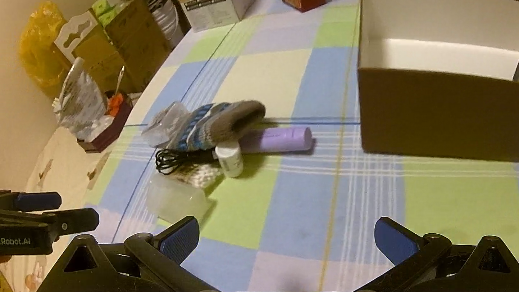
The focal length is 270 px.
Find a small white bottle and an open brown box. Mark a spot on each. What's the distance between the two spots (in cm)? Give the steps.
Small white bottle: at (229, 159), depth ≈ 29.7 cm
Open brown box: at (464, 118), depth ≈ 21.7 cm
Gap in the image plane ≈ 23.8 cm
Depth gap = 29.7 − 21.7 = 8.0 cm
Straight-line distance = √(gap in the image plane² + depth gap²) = √(23.8² + 8.0²) = 25.1 cm
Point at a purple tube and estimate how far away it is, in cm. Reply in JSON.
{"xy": [278, 139], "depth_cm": 32.1}
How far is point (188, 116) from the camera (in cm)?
36.8
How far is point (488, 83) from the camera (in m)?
0.17
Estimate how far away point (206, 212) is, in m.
0.31
